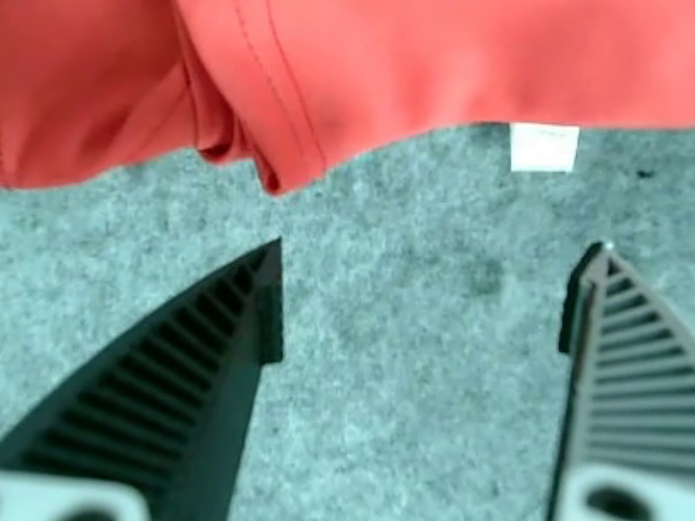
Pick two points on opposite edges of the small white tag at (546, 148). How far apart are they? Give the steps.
Actual size ≈ 1.6 cm
Edges: (510, 148), (576, 148)
Size in pixels = 576 − 510 = 66 px
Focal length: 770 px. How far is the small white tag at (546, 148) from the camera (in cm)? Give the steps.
Distance from the camera = focal length × actual size ÷ size in pixels = 770 × 1.6 ÷ 66 = 18.7 cm
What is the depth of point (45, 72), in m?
0.169
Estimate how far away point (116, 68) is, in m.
0.167
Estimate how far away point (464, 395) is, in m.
0.202
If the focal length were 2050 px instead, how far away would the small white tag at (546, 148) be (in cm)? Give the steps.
Distance from the camera = focal length × actual size ÷ size in pixels = 2050 × 1.6 ÷ 66 = 49.7 cm
